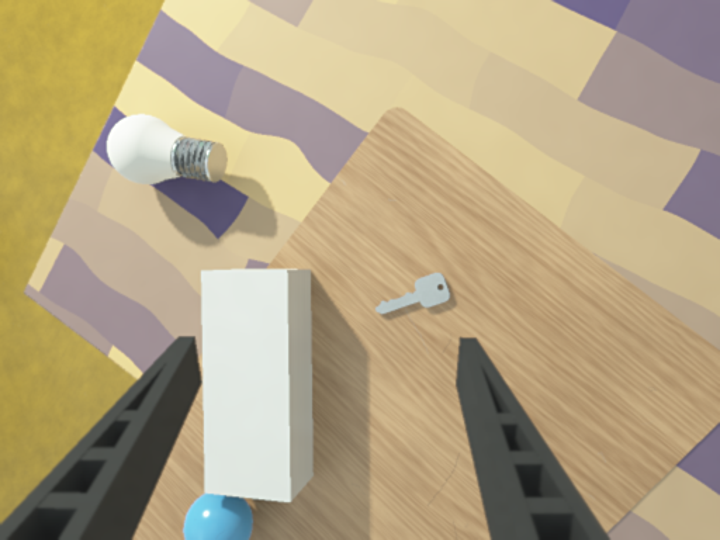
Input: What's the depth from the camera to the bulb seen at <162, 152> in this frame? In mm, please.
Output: 336 mm.
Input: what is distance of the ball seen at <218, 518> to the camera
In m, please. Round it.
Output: 0.33 m.
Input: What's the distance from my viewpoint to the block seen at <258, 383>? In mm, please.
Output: 319 mm.
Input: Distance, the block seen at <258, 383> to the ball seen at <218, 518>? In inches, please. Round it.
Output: 4 in.
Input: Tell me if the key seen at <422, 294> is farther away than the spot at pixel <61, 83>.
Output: No.
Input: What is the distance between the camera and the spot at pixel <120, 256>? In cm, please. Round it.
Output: 39 cm.
